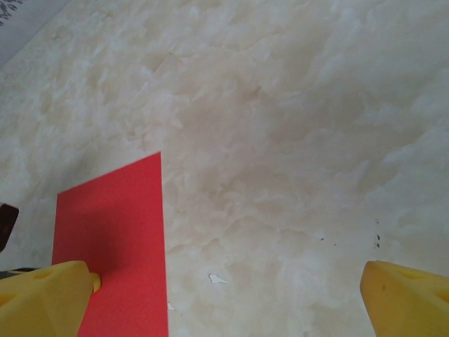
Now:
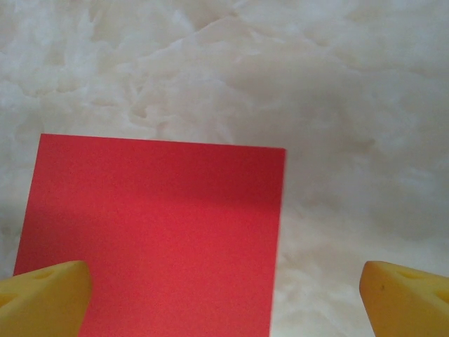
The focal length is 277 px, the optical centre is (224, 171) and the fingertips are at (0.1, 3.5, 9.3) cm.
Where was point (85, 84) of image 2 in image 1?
[104, 130]
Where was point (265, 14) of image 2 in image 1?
[187, 45]
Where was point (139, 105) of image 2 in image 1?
[131, 129]
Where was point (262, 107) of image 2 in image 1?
[194, 98]
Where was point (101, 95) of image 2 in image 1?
[112, 133]
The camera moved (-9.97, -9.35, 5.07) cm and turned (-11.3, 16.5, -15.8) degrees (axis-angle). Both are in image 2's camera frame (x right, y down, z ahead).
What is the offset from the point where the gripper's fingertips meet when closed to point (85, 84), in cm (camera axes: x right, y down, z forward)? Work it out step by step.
Match in image 1: (104, 130)
Lens distortion: small
Corrected for the turn = (104, 130) rotated by (11.3, -16.5, 15.8) degrees = (10, 4)
Shift in y = 4 - 84 = -80 px
Pixels from centre = 4 - 171 = -167 px
Depth = (focal length · move down - pixels from centre · move ahead) / shift = (277 · (-9.35) - (-167) · 5.07) / (-80) = (-2589.95 - (-846.69)) / (-80) = -1743.26 / (-80) = 21.8 cm
Right of the camera = (x - centre x) · depth / focal length = (85 - 224) · 21.8 / 277 = -10.9 cm
Down from the camera = (y - centre y) · depth / focal length = (84 - 171) · 21.8 / 277 = -6.8 cm
From the fingertips = (right, down, depth) - fingertips = (-10.9, -6.8, 21.8) - (0.1, 3.5, 9.3) = (-11.0, -10.3, 12.5) cm
Between the fingers? no
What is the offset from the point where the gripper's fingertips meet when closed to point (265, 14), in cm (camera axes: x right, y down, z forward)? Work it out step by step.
Match in image 1: (187, 45)
Lens distortion: small
Corrected for the turn = (187, 45) rotated by (11.3, -16.5, 15.8) degrees = (144, -59)
Shift in x = 144 - 265 = -121 px
Pixels from centre = 144 - 224 = -80 px
Depth = (focal length · move right - pixels from centre · move ahead) / shift = (277 · (-9.97) - (-80) · 5.07) / (-121) = (-2761.69 - (-405.6)) / (-121) = -2356.09 / (-121) = 19.5 cm
Right of the camera = (x - centre x) · depth / focal length = (265 - 224) · 19.5 / 277 = 2.9 cm
Down from the camera = (y - centre y) · depth / focal length = (14 - 171) · 19.5 / 277 = -11.1 cm
From the fingertips = (right, down, depth) - fingertips = (2.9, -11.1, 19.5) - (0.1, 3.5, 9.3) = (2.8, -14.6, 10.2) cm
Between the fingers? no
